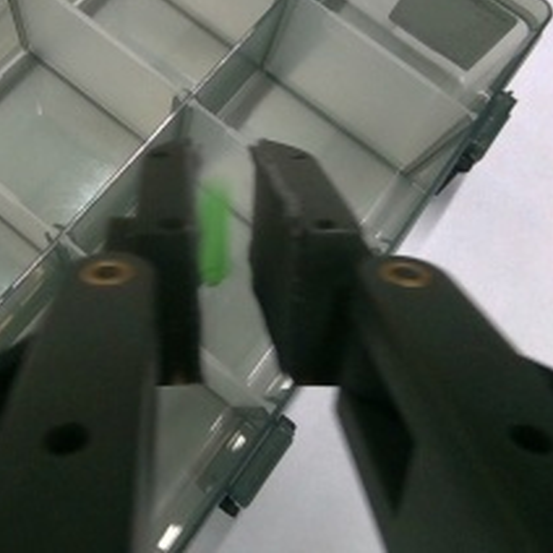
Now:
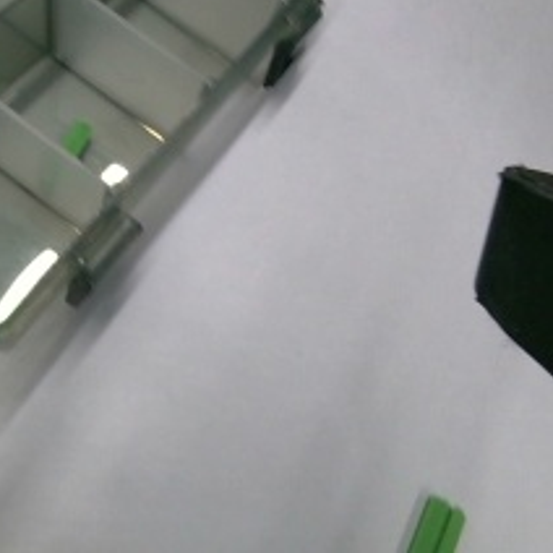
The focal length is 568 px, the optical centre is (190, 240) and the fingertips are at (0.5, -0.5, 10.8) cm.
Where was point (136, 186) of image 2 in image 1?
[294, 390]
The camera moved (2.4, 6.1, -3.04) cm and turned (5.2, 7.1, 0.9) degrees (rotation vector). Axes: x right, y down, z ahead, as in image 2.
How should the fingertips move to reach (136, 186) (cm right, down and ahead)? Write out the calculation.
Match in image 1: (294, 390)
Lens distortion: small
With the camera's turn undone = (294, 390) rotated by (-5.2, -7.1, -0.9) degrees = (227, 443)
Parallax in y = 443 - 186 = 257 px
Pixels from centre = 443 - 240 = 203 px
Depth = (focal length · move down - pixels from centre · move ahead) / parallax = (568 · 6.1 - 203 · (-3.04)) / 257 = (3464.8 - (-617.12)) / 257 = 4081.92 / 257 = 15.9 cm
Right of the camera = (x - centre x) · depth / focal length = (136 - 190) · 15.9 / 568 = -1.5 cm
Down from the camera = (y - centre y) · depth / focal length = (186 - 240) · 15.9 / 568 = -1.5 cm
Offset = (right, down, depth) - fingertips = (-1.5, -1.5, 15.9) - (0.5, -0.5, 10.8) = (-2.0, -1.0, 5.1) cm
If I closed now, would that point be between the fingertips? no
